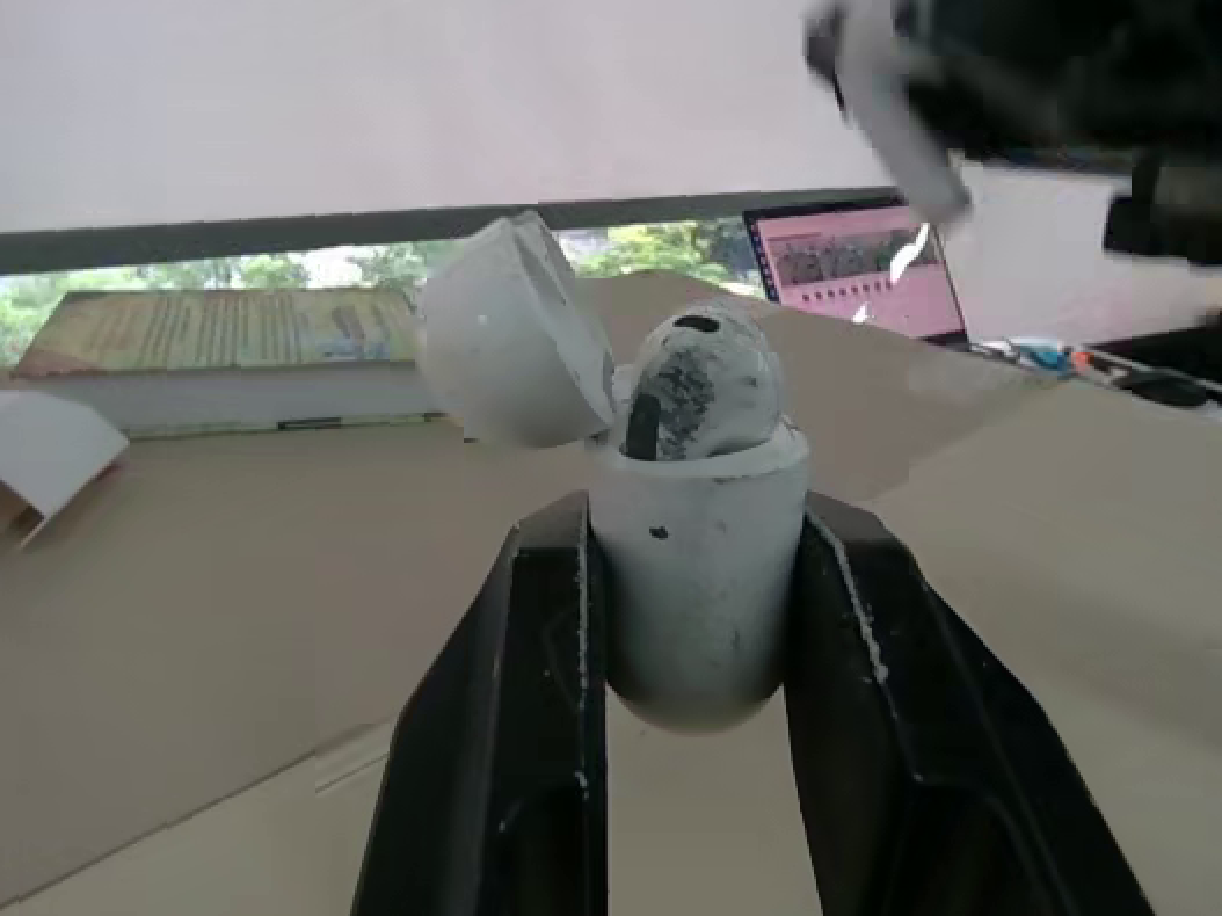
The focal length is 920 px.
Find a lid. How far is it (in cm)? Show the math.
Location: (511, 346)
Endpoints: (461, 248), (558, 443)
Span in pixels = √((558 - 461)² + (443 - 248)²) = 218 px
True span ≈ 1.9 cm
Distance = focal length × true span / span in pixels = 920 × 1.9 / 218 = 8.0 cm
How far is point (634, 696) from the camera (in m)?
0.085
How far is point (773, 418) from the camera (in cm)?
8.2
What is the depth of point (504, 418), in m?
0.082
